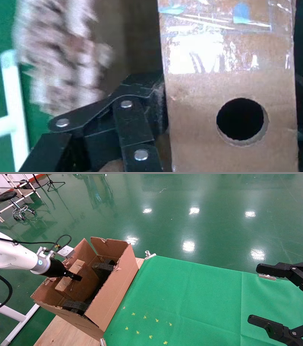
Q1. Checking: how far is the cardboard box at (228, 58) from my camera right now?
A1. 13.2 centimeters or so.

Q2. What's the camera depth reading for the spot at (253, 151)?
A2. I'd say 13.5 centimeters.

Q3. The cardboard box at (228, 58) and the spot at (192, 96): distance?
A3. They're about 2.2 centimeters apart.

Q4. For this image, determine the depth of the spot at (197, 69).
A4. It's about 13.6 centimeters away.

